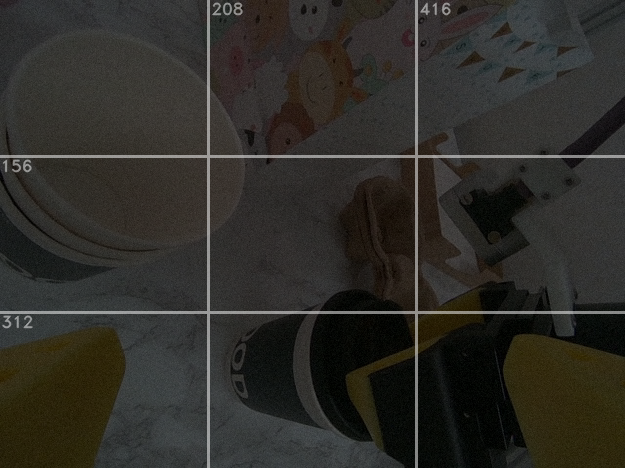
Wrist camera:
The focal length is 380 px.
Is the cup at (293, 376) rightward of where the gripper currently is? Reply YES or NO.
NO
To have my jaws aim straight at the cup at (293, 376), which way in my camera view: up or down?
Down, as the camera sees it.
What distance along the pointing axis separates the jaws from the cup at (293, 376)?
The cup at (293, 376): 8.4 centimetres.
